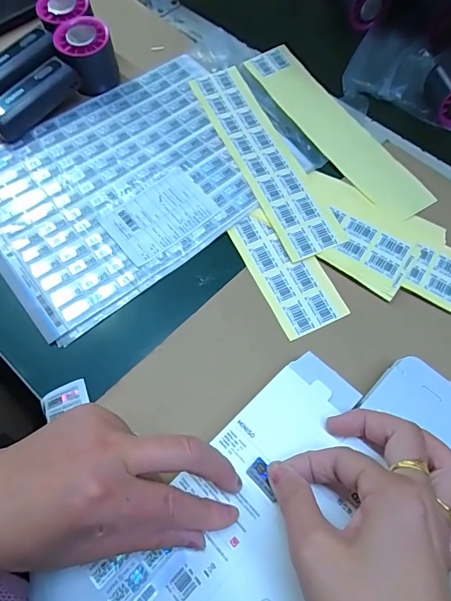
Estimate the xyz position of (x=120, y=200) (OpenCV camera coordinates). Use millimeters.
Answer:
(-103, -99, 394)

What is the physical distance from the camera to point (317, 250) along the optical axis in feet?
1.220

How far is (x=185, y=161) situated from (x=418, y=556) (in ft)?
1.216

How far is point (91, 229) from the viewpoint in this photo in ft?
1.244

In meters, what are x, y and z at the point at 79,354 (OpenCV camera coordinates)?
(-0.122, 0.044, 0.332)

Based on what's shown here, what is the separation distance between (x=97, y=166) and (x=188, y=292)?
17.2 centimetres

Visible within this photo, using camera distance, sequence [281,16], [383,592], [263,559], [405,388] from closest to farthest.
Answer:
[383,592], [263,559], [405,388], [281,16]

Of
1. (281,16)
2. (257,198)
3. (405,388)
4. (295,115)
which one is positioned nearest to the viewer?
(405,388)

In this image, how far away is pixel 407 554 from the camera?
0.179 meters

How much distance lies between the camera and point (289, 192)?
1.298 feet

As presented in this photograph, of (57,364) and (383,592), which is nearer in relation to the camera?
(383,592)

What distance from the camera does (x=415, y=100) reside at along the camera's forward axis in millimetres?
471

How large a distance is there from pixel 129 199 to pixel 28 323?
15.1cm

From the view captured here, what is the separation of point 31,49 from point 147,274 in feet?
0.933

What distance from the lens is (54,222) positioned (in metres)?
0.380

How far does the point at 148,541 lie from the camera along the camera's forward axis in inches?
8.90

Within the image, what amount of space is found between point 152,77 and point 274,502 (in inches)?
17.84

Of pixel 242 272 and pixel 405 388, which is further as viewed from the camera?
pixel 242 272

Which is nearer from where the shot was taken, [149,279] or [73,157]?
[149,279]

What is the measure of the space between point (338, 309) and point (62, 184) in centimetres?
29.3

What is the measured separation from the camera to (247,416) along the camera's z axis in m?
0.287

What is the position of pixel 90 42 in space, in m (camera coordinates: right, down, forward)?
(-0.137, -0.262, 0.405)

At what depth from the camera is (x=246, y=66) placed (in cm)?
46.7
